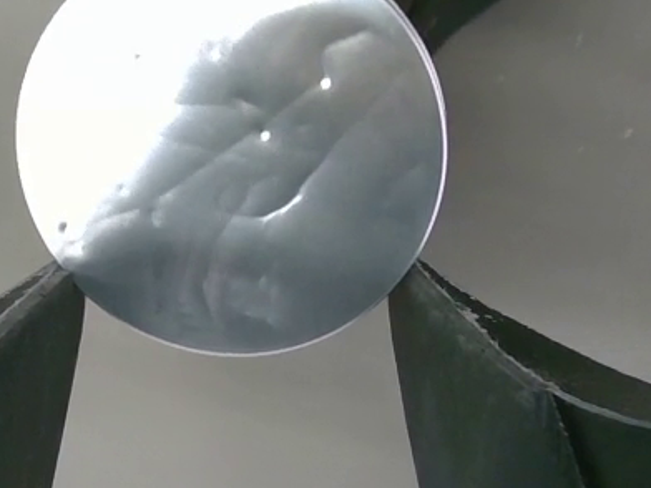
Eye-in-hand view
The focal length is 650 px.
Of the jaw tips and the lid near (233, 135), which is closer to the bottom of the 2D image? the jaw tips
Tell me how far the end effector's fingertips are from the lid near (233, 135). 1.6 in
